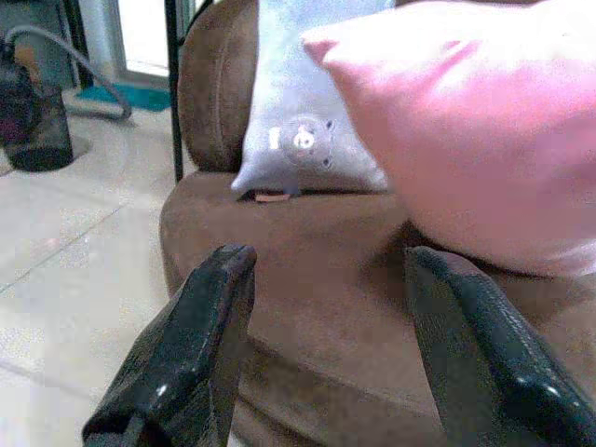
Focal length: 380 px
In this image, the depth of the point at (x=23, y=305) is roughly 827 mm.
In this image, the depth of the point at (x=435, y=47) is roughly 248 mm.
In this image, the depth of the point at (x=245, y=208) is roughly 534 mm.
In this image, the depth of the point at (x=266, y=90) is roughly 532 mm.
